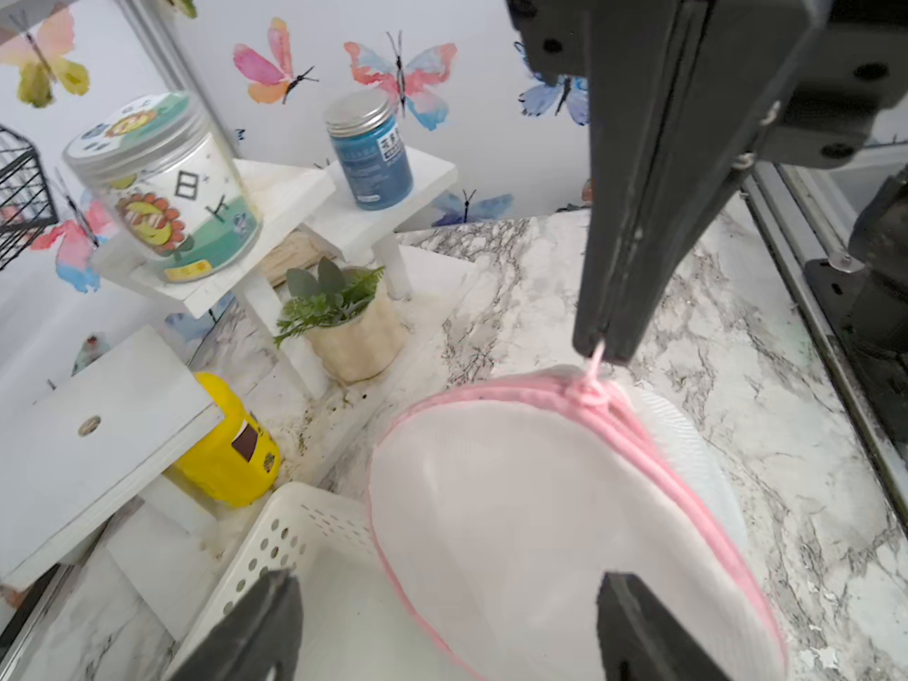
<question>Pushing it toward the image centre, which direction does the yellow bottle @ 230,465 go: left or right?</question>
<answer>right</answer>
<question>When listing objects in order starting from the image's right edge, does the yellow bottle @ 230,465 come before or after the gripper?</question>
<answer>after</answer>
